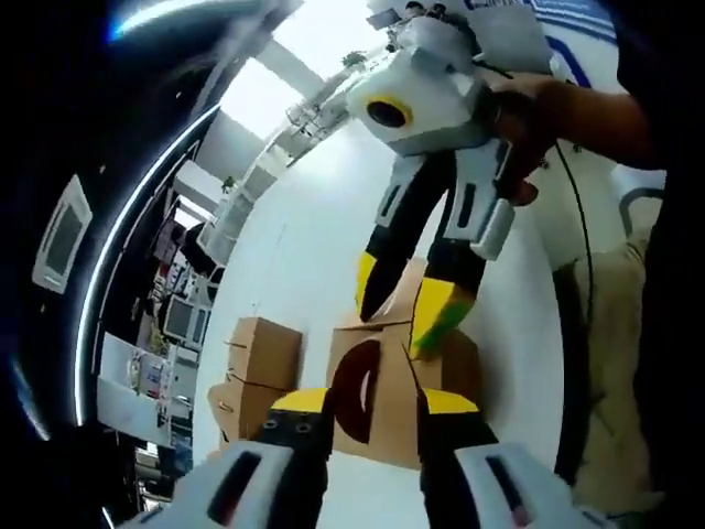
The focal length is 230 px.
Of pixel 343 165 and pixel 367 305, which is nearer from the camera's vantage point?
pixel 367 305

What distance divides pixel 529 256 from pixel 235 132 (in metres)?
5.668

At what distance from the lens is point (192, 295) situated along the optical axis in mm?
2153

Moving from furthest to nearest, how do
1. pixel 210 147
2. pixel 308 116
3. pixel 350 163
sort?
1. pixel 210 147
2. pixel 308 116
3. pixel 350 163

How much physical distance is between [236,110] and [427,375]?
5.544 meters

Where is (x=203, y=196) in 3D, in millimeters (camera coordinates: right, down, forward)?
(-3980, -2077, 4194)

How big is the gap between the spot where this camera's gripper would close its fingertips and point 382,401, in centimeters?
3.0

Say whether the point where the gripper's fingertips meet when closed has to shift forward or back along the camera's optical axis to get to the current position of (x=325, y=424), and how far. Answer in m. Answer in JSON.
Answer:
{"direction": "back", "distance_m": 0.046}

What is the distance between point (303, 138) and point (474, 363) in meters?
4.687

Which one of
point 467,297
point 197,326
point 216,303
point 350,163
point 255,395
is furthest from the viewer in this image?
point 197,326

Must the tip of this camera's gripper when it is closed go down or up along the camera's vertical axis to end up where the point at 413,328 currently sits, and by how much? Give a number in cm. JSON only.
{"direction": "up", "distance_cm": 2.5}

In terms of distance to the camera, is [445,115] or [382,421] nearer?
[445,115]

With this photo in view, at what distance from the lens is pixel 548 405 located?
0.414 ft

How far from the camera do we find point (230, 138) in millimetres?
3717

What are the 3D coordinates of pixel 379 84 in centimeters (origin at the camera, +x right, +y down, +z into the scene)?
(0.5, -10.5, 8.9)

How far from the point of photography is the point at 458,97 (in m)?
0.079

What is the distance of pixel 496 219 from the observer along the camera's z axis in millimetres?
100

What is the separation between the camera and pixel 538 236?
0.187 m

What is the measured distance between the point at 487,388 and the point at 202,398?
95.7 centimetres

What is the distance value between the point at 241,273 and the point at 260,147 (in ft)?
15.856

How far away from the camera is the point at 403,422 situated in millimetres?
121

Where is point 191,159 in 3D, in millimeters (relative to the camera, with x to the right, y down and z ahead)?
(-4490, -3122, 3878)

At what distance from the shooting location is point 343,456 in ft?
0.727

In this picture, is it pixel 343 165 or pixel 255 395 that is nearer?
pixel 255 395

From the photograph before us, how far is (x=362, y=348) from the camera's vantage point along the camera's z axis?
153mm

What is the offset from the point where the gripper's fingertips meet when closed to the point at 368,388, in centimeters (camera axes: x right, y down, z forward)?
(0.1, 2.1, 2.4)

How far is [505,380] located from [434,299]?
11.7 centimetres
